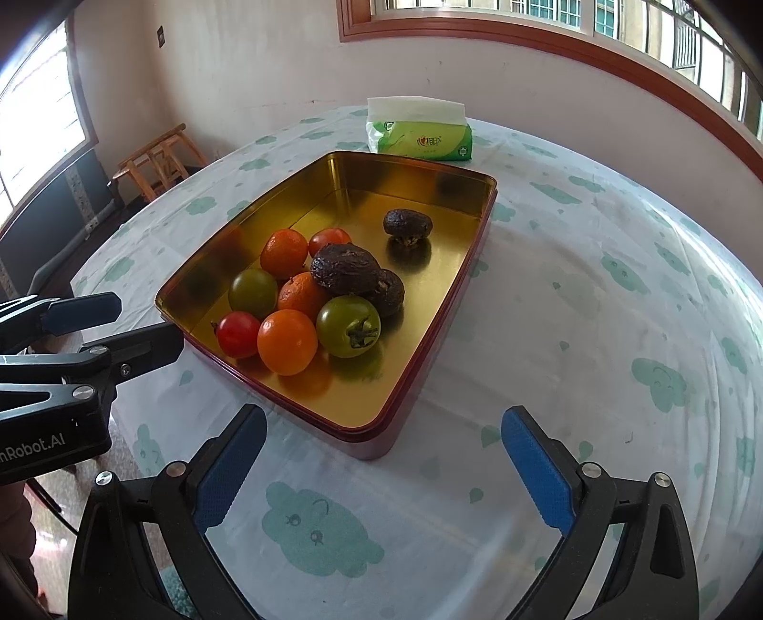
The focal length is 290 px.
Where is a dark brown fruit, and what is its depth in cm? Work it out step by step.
Pixel: (406, 224)
Endpoints: (385, 215), (427, 236)
Apparent size = √((427 − 385)² + (236 − 215)²) = 47 px
Real size ≈ 3.8 cm
Depth = focal length × real size ÷ apparent size = 290 × 3.8 ÷ 47 = 23.4 cm
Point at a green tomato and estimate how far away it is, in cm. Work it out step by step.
Pixel: (348, 324)
Endpoints: (316, 326), (380, 326)
Apparent size = 380 − 316 = 64 px
Real size ≈ 3.6 cm
Depth = focal length × real size ÷ apparent size = 290 × 3.6 ÷ 64 = 16.3 cm
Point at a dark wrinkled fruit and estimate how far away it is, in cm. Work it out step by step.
Pixel: (340, 267)
Endpoints: (310, 270), (380, 268)
Apparent size = √((380 − 310)² + (270 − 268)²) = 70 px
Real size ≈ 4.1 cm
Depth = focal length × real size ÷ apparent size = 290 × 4.1 ÷ 70 = 17.0 cm
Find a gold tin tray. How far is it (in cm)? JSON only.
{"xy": [351, 399], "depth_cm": 16.3}
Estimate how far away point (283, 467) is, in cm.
14.0
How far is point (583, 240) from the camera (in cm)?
24.3
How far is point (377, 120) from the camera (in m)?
0.31
